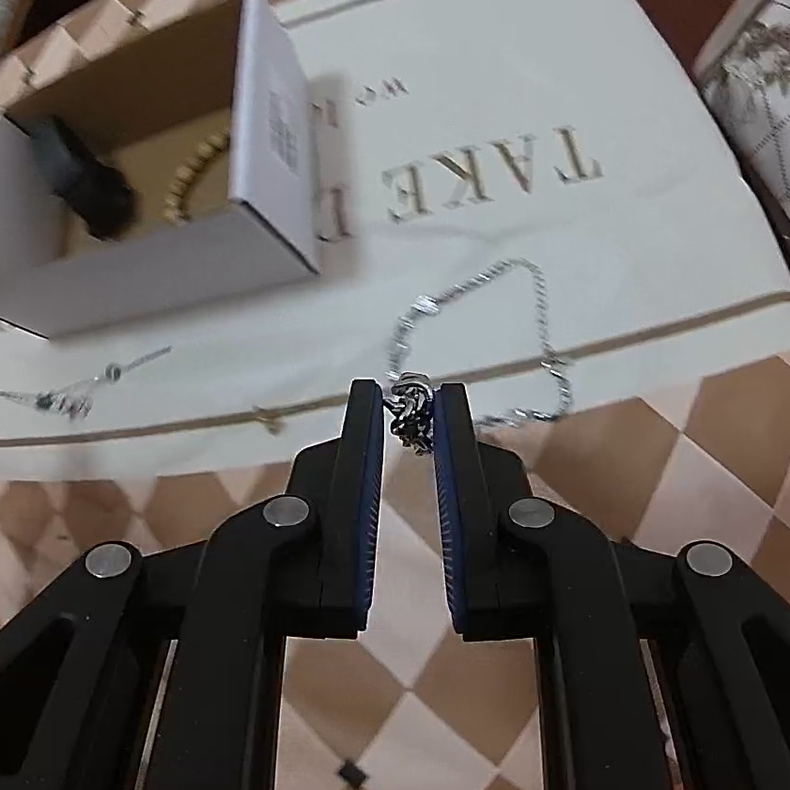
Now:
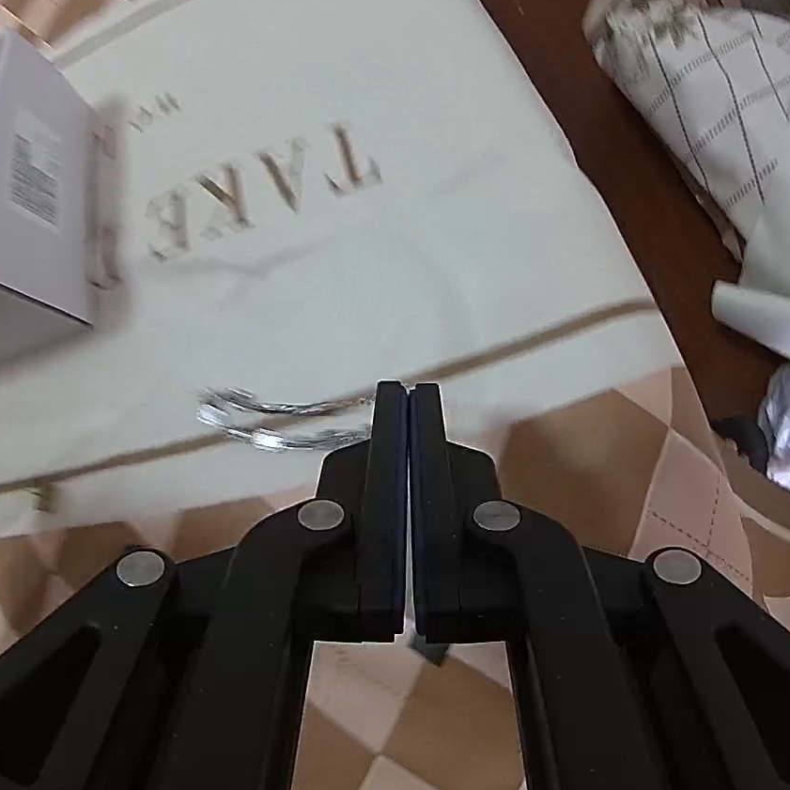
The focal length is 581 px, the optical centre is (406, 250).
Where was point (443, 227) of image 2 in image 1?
[653, 220]
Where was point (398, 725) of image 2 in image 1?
hidden
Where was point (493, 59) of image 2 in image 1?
[686, 91]
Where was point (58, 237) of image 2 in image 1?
[299, 189]
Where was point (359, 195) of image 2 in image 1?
[583, 186]
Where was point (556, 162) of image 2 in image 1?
[732, 178]
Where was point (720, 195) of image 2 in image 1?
out of view
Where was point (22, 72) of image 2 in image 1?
[268, 32]
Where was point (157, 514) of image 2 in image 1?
hidden
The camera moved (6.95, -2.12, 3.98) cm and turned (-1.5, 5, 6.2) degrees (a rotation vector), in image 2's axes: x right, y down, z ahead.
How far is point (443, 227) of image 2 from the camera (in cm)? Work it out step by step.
Same point in image 1: (653, 220)
Lens distortion: too large to triangulate
Estimated depth ≈ 19.9 cm
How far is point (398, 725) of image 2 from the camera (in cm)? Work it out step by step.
Same point in image 1: hidden, so can't triangulate
Estimated depth ≈ 14.3 cm
